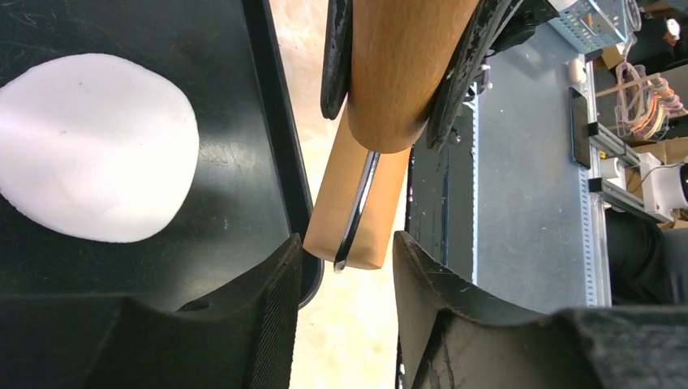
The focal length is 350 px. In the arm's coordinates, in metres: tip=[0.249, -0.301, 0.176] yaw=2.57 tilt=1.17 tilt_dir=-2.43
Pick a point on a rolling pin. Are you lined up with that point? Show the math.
Rolling pin: pixel (407, 32)
Going straight down, the gripper lands at: (237, 254)
Offset right in the image ≈ -0.031 m (measured parallel to the ground, though from here the point appears right of the landing spot)
Offset up in the image ≈ 0.042 m
Image right, in the arm's axes = (cos(yaw), sin(yaw)) = (cos(2.57), sin(2.57)) = (-0.841, 0.541)
Image up, in the arm's axes = (-sin(yaw), cos(yaw)) = (-0.541, -0.841)
Move = offset right * image right + offset up * image up = -0.031 * (-0.841, 0.541) + 0.042 * (-0.541, -0.841) = (0.003, -0.052) m
Target = tip + move = (0.249, -0.301) + (0.003, -0.052) = (0.252, -0.353) m
Distance to move = sqrt(0.003^2 + (-0.052)^2) = 0.052 m
Lined up (within 0.02 m)? 0.052 >= 0.02, so no
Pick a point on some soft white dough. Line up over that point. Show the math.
Soft white dough: pixel (99, 127)
Going straight down, the gripper lands at: (237, 254)
Offset right in the image ≈ -0.102 m
Offset up in the image ≈ 0.078 m
Image right, in the arm's axes = (cos(yaw), sin(yaw)) = (cos(2.57), sin(2.57)) = (-0.841, 0.541)
Image up, in the arm's axes = (-sin(yaw), cos(yaw)) = (-0.541, -0.841)
Move = offset right * image right + offset up * image up = -0.102 * (-0.841, 0.541) + 0.078 * (-0.541, -0.841) = (0.044, -0.121) m
Target = tip + move = (0.249, -0.301) + (0.044, -0.121) = (0.293, -0.422) m
Distance to move = sqrt(0.044^2 + (-0.121)^2) = 0.129 m
Lined up already (within 0.02 m)? 0.129 >= 0.02, so no
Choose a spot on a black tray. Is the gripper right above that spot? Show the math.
Black tray: pixel (204, 42)
Going straight down, the gripper lands at: (237, 254)
Offset right in the image ≈ -0.042 m
Offset up in the image ≈ 0.173 m
Image right, in the arm's axes = (cos(yaw), sin(yaw)) = (cos(2.57), sin(2.57)) = (-0.841, 0.541)
Image up, in the arm's axes = (-sin(yaw), cos(yaw)) = (-0.541, -0.841)
Move = offset right * image right + offset up * image up = -0.042 * (-0.841, 0.541) + 0.173 * (-0.541, -0.841) = (-0.058, -0.168) m
Target = tip + move = (0.249, -0.301) + (-0.058, -0.168) = (0.191, -0.469) m
Distance to move = sqrt((-0.058)^2 + (-0.168)^2) = 0.178 m
Lined up (within 0.02 m)? 0.178 >= 0.02, so no
